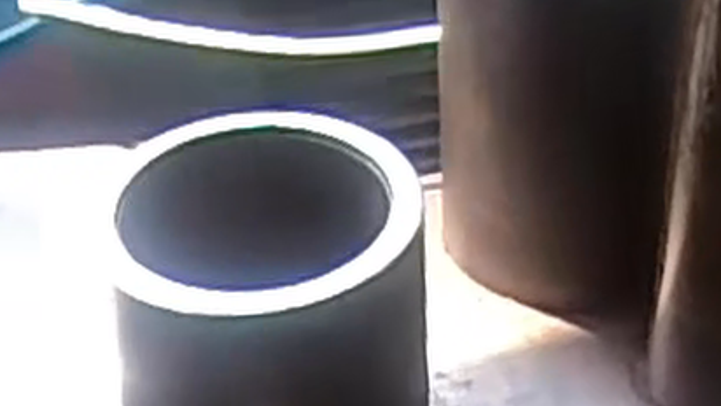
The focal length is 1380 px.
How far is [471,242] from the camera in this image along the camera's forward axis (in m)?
0.66

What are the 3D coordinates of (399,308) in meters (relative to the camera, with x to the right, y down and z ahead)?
(0.014, 0.037, 0.478)

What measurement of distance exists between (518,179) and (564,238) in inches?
1.38

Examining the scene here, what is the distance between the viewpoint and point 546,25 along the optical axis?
0.57m

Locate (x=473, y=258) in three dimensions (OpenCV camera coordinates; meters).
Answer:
(0.054, 0.027, 0.665)

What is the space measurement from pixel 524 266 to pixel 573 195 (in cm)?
5.2

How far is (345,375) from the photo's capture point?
0.48m

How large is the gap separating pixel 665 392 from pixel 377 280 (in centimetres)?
19.8

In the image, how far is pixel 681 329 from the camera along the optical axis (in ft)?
1.86

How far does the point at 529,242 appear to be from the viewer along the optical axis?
62.8 centimetres

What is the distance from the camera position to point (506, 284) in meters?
0.66

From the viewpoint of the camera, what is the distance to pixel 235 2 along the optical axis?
83.9cm

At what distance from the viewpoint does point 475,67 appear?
23.57 inches

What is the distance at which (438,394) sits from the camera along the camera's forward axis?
60.6cm

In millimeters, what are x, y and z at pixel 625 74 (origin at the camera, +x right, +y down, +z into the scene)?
(111, -54, 570)
